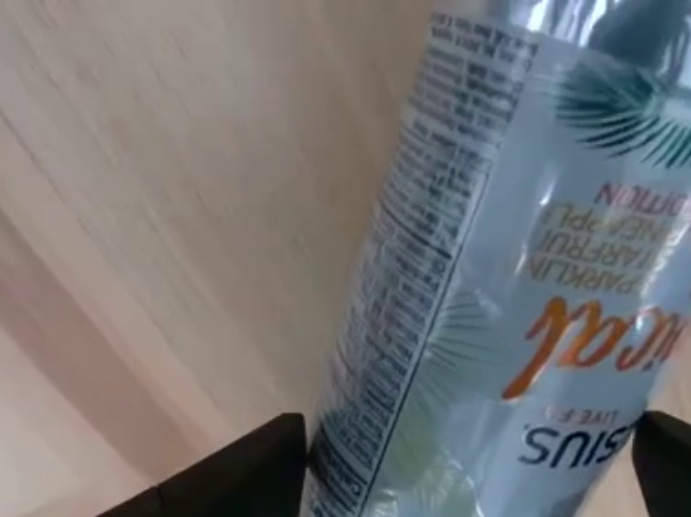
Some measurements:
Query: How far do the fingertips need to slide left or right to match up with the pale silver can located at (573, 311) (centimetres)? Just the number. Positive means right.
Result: 1.0
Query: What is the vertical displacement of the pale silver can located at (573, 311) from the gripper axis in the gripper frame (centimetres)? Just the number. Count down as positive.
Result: -3.0
